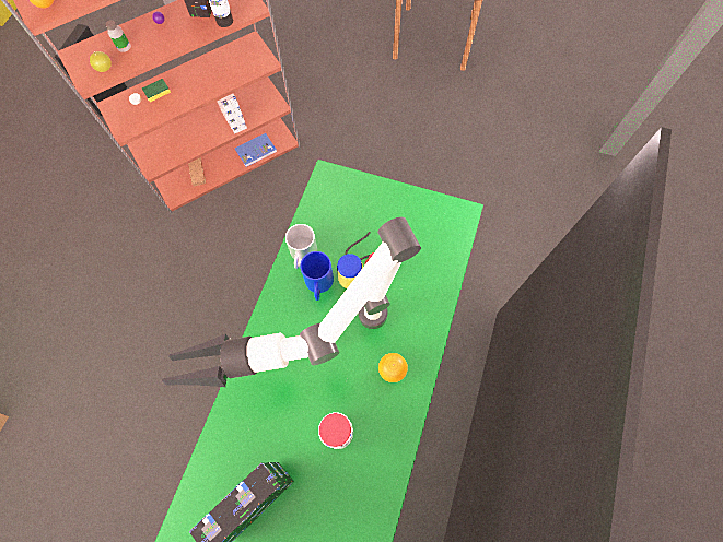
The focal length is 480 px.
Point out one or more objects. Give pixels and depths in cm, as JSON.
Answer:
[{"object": "mug", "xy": [300, 240], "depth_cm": 133.2}, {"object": "jar", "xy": [336, 431], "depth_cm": 104.1}]

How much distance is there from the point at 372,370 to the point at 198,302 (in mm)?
1237

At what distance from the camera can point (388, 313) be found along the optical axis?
1258 mm

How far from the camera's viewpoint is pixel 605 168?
7.892ft

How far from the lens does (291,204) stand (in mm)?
2348

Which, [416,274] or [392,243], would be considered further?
[416,274]

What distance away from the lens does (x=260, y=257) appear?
88.48 inches

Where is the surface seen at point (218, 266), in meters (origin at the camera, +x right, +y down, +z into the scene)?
(-0.667, -0.022, 2.233)

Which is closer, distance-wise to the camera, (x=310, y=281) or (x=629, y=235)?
(x=629, y=235)

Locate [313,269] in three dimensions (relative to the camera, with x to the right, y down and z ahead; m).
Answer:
(-0.131, -0.004, 1.301)

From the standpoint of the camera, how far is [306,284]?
126.0cm

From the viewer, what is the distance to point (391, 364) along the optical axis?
1.143 m

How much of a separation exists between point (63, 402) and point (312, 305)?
1.421 m

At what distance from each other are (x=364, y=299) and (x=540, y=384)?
1.978 ft

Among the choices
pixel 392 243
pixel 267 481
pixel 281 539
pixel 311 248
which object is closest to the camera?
pixel 392 243

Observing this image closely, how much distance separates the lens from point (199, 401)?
2.009m

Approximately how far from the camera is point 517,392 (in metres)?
1.401

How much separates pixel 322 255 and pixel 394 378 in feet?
1.165
